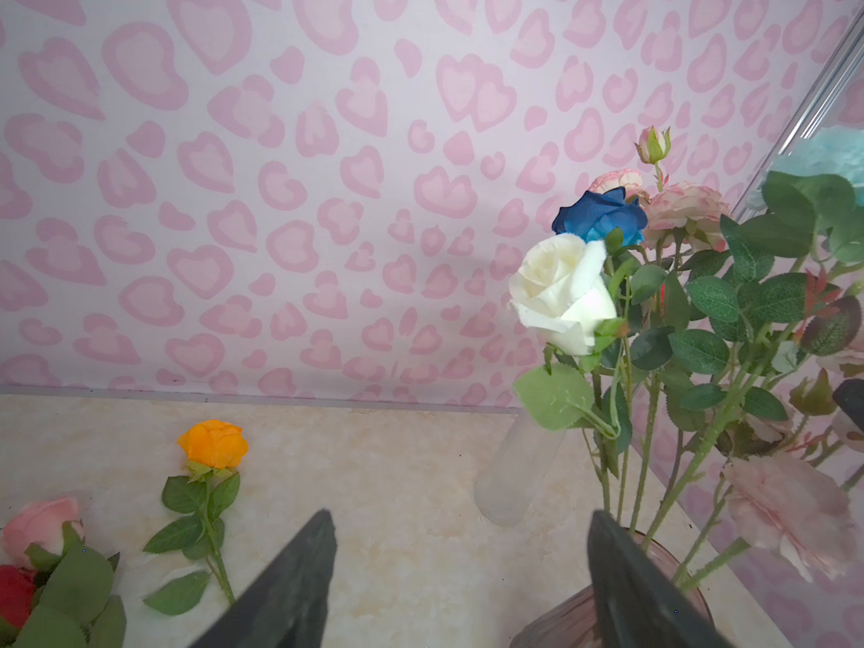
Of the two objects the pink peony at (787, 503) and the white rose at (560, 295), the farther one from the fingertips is the pink peony.
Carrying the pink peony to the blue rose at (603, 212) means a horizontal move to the left in the frame.
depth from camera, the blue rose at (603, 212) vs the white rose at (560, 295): farther
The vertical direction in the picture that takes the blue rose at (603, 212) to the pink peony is down.
